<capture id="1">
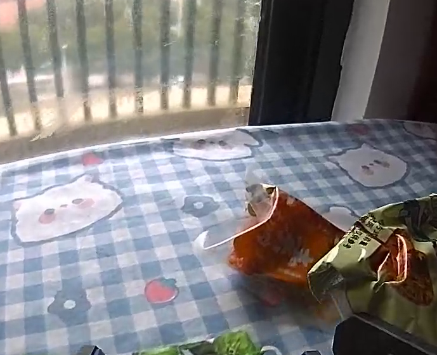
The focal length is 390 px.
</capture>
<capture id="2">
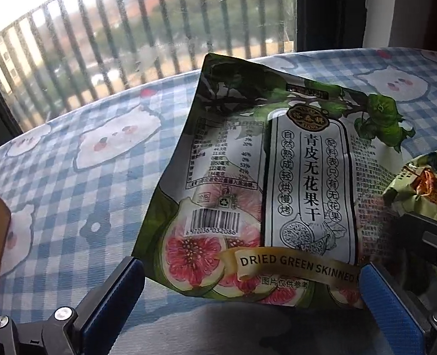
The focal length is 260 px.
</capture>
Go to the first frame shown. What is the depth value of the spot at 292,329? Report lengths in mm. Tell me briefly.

Its depth is about 241 millimeters.

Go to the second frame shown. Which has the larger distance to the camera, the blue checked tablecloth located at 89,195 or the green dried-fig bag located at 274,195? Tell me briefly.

The blue checked tablecloth.

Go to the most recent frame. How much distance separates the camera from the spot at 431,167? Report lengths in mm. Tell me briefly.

Approximately 113 millimeters.

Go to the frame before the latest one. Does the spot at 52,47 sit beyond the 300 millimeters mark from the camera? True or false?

True

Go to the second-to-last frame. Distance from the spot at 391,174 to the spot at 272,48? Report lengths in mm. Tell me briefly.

Estimated: 308 millimeters.

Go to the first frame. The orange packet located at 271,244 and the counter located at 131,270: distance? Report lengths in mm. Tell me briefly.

Roughly 103 millimeters in a straight line.

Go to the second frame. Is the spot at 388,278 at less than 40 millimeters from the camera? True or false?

False

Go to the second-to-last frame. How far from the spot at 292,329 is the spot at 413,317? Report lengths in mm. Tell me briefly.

Estimated: 162 millimeters.

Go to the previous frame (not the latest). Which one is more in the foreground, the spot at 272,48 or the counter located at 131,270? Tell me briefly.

I'd say the counter located at 131,270.

